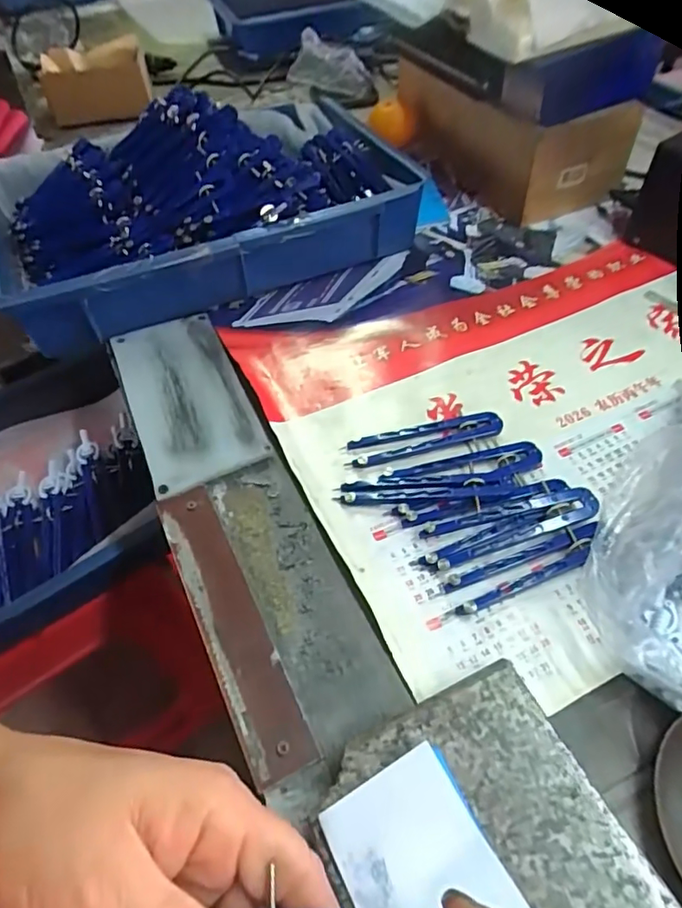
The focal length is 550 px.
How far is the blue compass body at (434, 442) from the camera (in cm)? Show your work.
Edge pixels: (347, 452), (500, 418)
Real span: about 12.2 cm
Apparent span = sqrt((500 - 347)^2 + (452 - 418)^2) = 157 px
Depth = focal length * real span / apparent span = 550 * 12.2 / 157 = 42.7 cm
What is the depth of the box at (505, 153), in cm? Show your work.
Edge pixels: (398, 97), (635, 141)
Real span: about 29.7 cm
Apparent span = sqrt((635 - 398)^2 + (141 - 97)^2) = 241 px
Depth = focal length * real span / apparent span = 550 * 29.7 / 241 = 67.8 cm
